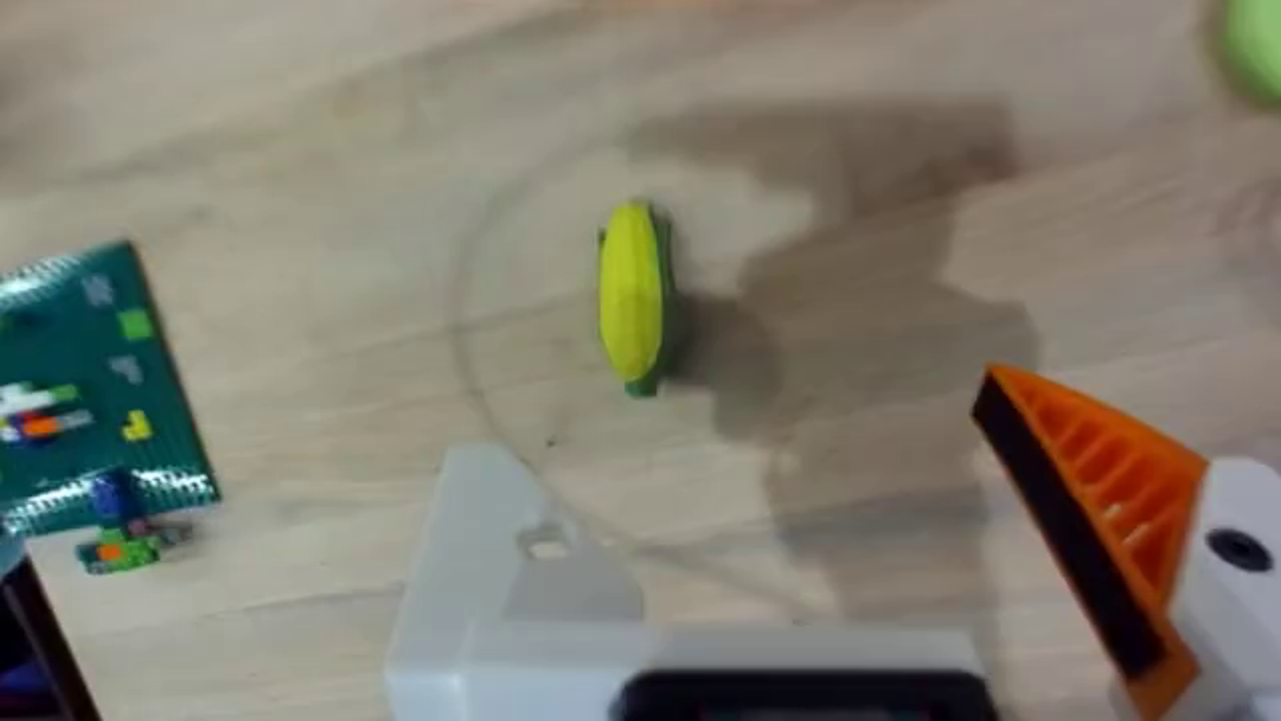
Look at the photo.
Would the vegetable make it through a 90 millimetres-wide passage? Write 1 for yes and 0 for no.
=> 1
Figure out the length of the vegetable. Write numbers in words.
=> Ninety-one millimetres
depth of the vegetable
Write numbers in words.
=> Three hundred thirty-four millimetres
